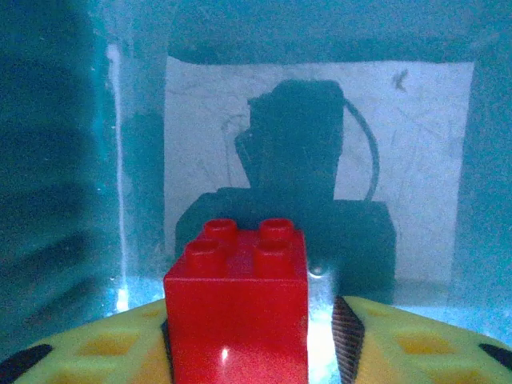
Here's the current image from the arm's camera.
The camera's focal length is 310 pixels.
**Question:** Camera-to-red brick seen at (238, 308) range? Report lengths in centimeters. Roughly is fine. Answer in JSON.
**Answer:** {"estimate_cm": 7}

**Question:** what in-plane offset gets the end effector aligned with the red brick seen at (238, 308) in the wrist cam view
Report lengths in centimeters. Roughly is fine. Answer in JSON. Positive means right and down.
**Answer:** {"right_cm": -1, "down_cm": -2}

